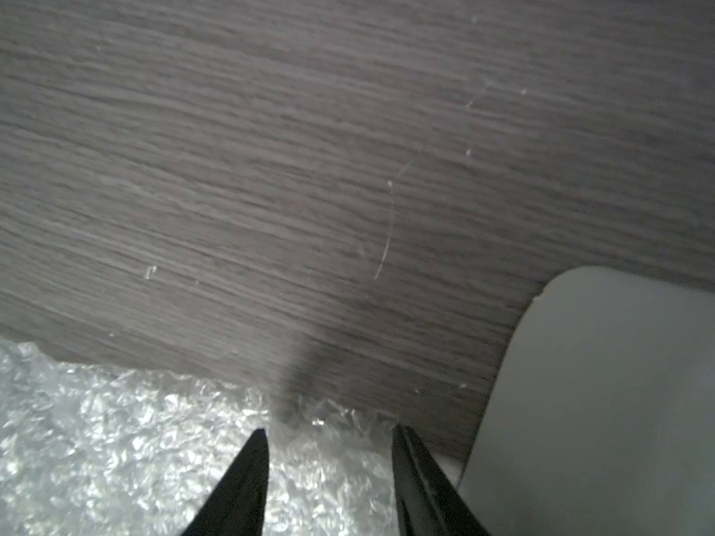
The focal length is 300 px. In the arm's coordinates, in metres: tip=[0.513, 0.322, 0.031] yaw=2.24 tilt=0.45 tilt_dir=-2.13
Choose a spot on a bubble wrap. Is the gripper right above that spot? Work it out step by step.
Bubble wrap: at (65, 447)
Going straight down, the gripper lands at: (346, 430)
Error right in the image ≈ -0.113 m
Error up in the image ≈ -0.017 m
Image right, in the arm's axes = (cos(yaw), sin(yaw)) = (cos(2.24), sin(2.24)) = (-0.620, 0.784)
Image up, in the arm's axes = (-sin(yaw), cos(yaw)) = (-0.784, -0.620)
Move = error right × image right + error up × image up = -0.113 × (-0.620, 0.784) + (-0.017) × (-0.784, -0.620) = (0.083, -0.078) m
New position = tip + move = (0.513, 0.322) + (0.083, -0.078) = (0.596, 0.244) m
Length of the move = √(0.083² + (-0.078)²) = 0.114 m
Lined up (within 0.02 m)? 0.114 ≥ 0.02, so no
